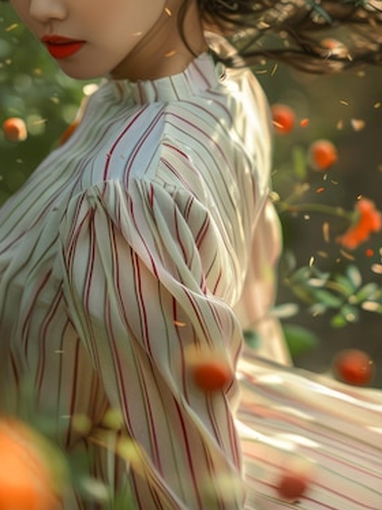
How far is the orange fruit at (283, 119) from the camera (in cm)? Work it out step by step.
Edge pixels: (283, 104), (283, 133)
Physical size ≈ 3.4 cm
Size in pixels = 133 - 104 = 29 px
Focal length ≈ 1080 px
Distance from the camera = focal length × physical size / size in pixels = 1080 × 3.4 / 29 = 126.6 cm
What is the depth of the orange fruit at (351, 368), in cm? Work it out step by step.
Edge pixels: (333, 368), (373, 368)
Physical size ≈ 3.9 cm
Size in pixels = 373 - 333 = 40 px
Distance from the camera = focal length × physical size / size in pixels = 1080 × 3.9 / 40 = 105.3 cm
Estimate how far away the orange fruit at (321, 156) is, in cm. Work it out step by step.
Edge pixels: (323, 139), (323, 170)
Physical size ≈ 3.8 cm
Size in pixels = 170 - 139 = 31 px
Distance from the camera = focal length × physical size / size in pixels = 1080 × 3.8 / 31 = 132.4 cm
